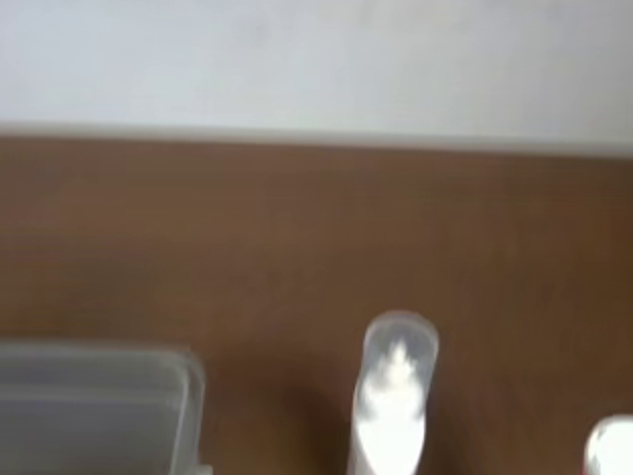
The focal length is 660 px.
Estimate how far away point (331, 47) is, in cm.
54.7
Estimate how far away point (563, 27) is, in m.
0.52
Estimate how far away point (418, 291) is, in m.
0.48
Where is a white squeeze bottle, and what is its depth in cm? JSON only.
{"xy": [398, 358], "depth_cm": 26.8}
